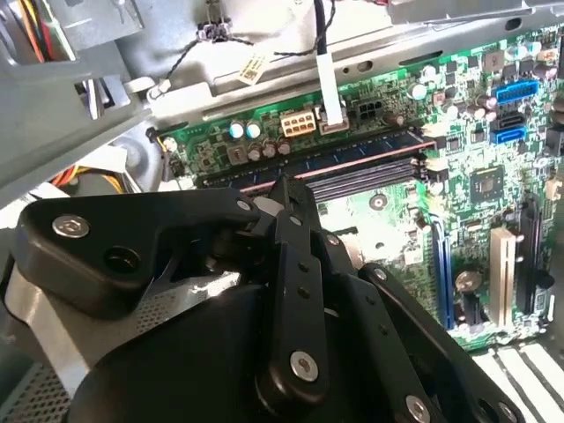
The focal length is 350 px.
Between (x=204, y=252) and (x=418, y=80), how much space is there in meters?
0.165

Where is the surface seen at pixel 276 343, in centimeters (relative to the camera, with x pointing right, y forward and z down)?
(-0.1, 6.4, 2.4)

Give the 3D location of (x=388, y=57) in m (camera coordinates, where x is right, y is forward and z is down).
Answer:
(0.063, 0.204, -0.090)

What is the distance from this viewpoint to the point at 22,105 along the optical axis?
0.115 metres

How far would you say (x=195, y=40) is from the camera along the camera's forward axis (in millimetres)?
203

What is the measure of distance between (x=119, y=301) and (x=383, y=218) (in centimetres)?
20.3

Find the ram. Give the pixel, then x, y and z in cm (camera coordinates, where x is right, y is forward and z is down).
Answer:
(352, 152), at (4.0, 19.6, -3.3)

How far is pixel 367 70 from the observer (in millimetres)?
206

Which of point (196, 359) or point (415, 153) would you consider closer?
point (196, 359)

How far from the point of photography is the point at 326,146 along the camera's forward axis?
0.210 metres

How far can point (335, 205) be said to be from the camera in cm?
23.6

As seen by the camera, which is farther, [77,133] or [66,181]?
[66,181]

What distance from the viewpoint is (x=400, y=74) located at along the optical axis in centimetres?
19.8

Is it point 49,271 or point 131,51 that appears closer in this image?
point 49,271

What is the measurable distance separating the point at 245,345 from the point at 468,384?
5.4 centimetres

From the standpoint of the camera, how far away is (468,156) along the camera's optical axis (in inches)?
8.70

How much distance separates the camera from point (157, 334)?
6.3 cm

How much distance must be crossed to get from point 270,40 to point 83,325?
0.187 m
